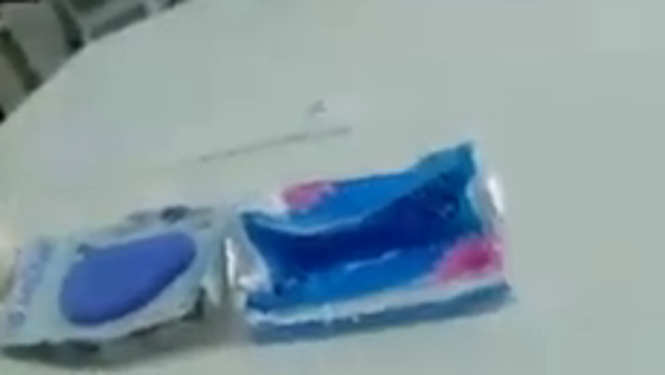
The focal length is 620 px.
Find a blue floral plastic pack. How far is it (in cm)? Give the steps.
Position in the image: (373, 248)
Endpoints: (235, 285), (497, 220)
Size in the image = sqrt((497 - 235)^2 + (285 - 220)^2) = 270 px
Physical size ≈ 13.4 cm
Depth = focal length * physical size / size in the image = 620 * 13.4 / 270 = 30.8 cm
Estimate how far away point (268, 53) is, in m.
0.627
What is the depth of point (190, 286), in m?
0.341
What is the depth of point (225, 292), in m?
0.347
